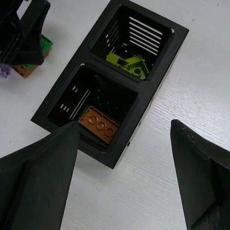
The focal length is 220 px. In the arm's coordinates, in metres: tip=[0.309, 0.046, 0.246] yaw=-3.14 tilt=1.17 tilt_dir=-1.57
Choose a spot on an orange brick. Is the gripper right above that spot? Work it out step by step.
Orange brick: pixel (100, 123)
Where the gripper would land: (127, 140)
Gap right in the image ≈ -0.043 m
Gap up in the image ≈ 0.037 m
Image right, in the arm's axes = (cos(yaw), sin(yaw)) = (cos(-3.14), sin(-3.14)) = (-1.000, -0.002)
Image up, in the arm's axes = (-sin(yaw), cos(yaw)) = (0.002, -1.000)
Move = gap right × image right + gap up × image up = -0.043 × (-1.000, -0.002) + 0.037 × (0.002, -1.000) = (0.043, -0.037) m
Goal = tip + move = (0.309, 0.046) + (0.043, -0.037) = (0.352, 0.009) m
Length of the move = √(0.043² + (-0.037)²) = 0.057 m
Lined up (within 0.02 m)? 0.057 ≥ 0.02, so no
